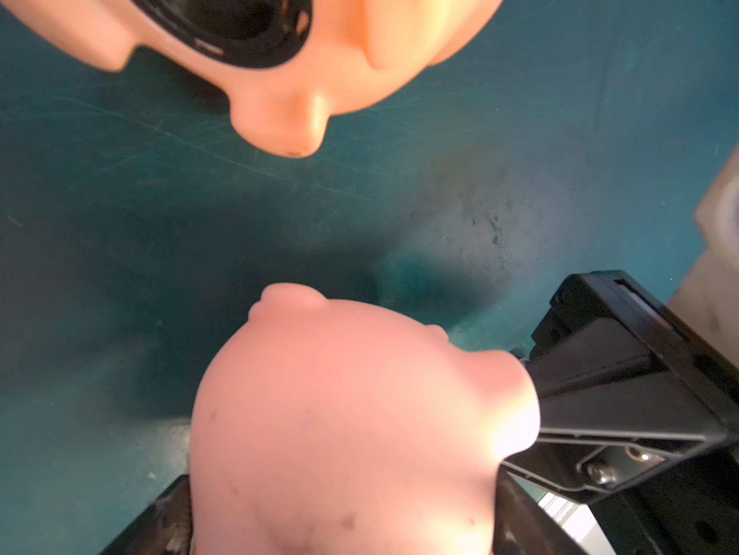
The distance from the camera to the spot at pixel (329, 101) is 8.4 cm.
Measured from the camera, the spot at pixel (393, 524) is 7.1 cm away.
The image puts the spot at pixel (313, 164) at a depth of 13.5 cm.
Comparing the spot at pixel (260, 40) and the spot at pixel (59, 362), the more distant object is the spot at pixel (59, 362).
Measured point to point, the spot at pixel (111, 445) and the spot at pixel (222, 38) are 14.3 cm apart.
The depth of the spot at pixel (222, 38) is 7.2 cm.
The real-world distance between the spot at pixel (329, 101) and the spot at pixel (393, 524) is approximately 10.0 cm.
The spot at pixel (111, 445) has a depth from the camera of 11.3 cm.
